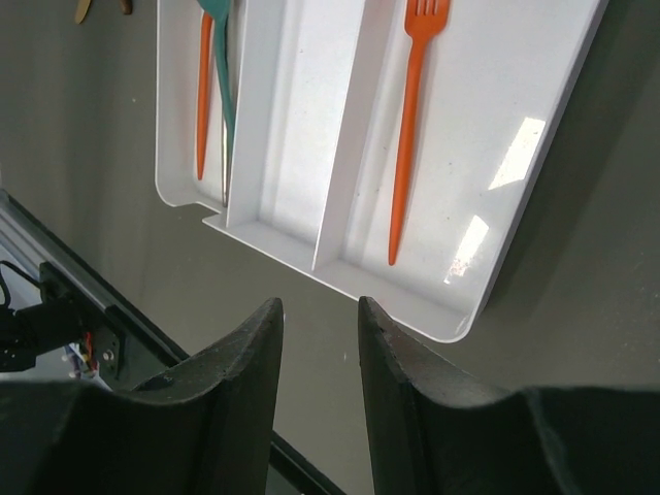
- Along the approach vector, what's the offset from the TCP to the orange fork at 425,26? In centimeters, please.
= 14.6
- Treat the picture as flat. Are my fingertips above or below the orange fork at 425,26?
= below
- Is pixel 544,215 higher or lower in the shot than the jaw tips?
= higher
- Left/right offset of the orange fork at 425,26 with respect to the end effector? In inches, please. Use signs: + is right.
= +2.2
